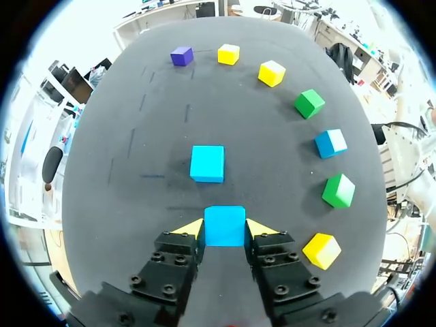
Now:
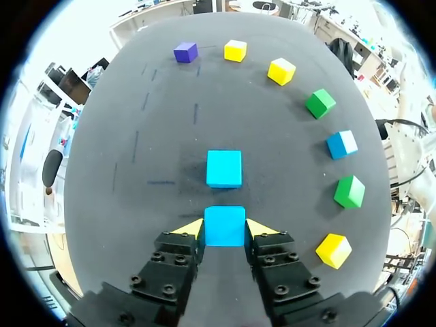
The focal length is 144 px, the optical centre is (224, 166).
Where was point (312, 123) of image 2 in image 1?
[300, 123]
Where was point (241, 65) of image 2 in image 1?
[233, 67]
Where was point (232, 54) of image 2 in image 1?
[225, 57]
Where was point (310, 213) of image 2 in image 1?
[296, 211]
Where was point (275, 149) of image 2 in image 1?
[261, 147]
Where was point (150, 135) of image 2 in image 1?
[145, 133]
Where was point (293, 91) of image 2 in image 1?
[283, 92]
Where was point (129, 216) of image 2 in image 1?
[122, 208]
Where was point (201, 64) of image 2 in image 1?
[195, 67]
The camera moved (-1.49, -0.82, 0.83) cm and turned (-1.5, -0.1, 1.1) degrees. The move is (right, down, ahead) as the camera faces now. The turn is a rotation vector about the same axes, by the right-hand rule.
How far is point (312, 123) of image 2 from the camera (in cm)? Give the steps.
Same point in image 1: (300, 123)
Lens distortion: too large to triangulate
Depth ≈ 16.7 cm
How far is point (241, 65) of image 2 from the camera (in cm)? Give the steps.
Same point in image 1: (233, 67)
Lens distortion: too large to triangulate
Depth ≈ 19.8 cm
